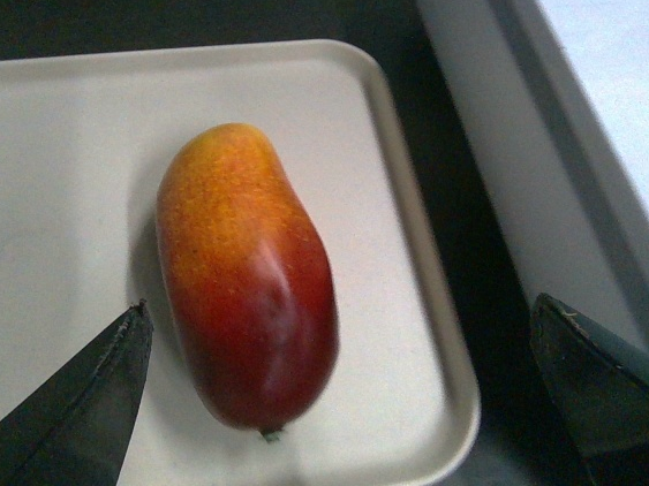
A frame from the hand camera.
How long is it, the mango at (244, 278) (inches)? 4.5 in
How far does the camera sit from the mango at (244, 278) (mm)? 153 mm
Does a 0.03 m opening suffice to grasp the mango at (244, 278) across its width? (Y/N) N
